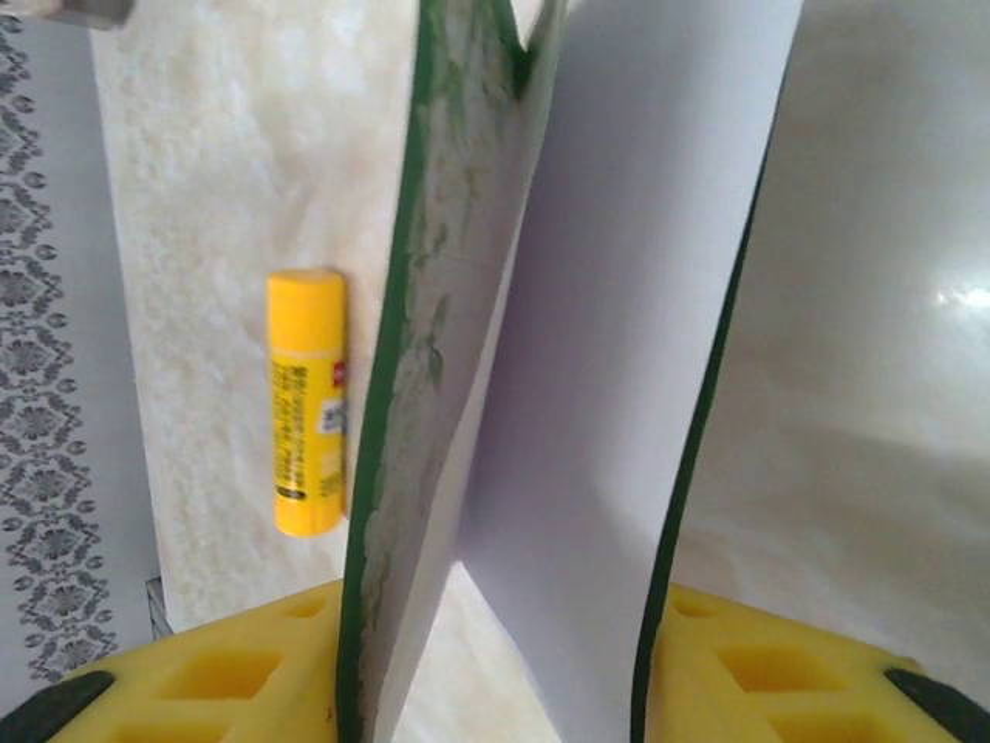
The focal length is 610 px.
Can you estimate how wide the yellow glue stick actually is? It measures about 1.0 inches.
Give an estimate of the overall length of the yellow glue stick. Around 3.9 inches long.
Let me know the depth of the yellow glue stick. Around 7.9 inches.
